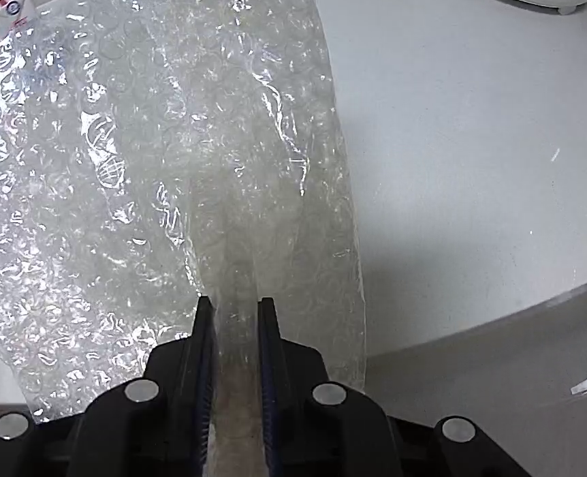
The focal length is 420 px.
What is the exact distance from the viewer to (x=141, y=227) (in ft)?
0.485

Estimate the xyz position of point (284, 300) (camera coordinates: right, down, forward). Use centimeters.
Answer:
(-0.3, 2.1, 14.4)

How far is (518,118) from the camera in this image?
296 millimetres

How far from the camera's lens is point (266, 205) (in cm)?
15.1

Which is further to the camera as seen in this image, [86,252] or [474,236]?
[474,236]

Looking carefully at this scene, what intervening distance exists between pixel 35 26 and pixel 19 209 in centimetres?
10.7

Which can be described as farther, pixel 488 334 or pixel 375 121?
pixel 375 121

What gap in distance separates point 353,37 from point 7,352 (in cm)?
36.1

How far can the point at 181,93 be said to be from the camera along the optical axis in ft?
0.536

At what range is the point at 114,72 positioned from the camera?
166 millimetres

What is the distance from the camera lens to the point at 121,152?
0.512 feet

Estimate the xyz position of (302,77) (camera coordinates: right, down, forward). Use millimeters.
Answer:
(5, -67, 166)

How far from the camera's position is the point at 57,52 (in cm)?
16.8

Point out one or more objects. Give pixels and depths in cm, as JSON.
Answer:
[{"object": "bubble wrap sheet", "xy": [147, 146], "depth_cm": 15.7}]

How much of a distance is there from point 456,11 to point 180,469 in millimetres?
451

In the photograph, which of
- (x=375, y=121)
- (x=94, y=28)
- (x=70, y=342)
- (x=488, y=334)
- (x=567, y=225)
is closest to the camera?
(x=70, y=342)

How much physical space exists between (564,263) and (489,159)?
0.304 ft

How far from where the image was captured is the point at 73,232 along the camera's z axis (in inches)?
5.77
